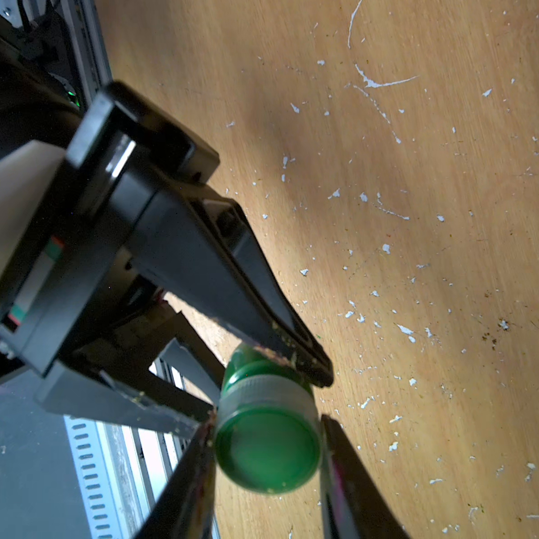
The width across the paint jar works out to 2.9 cm.
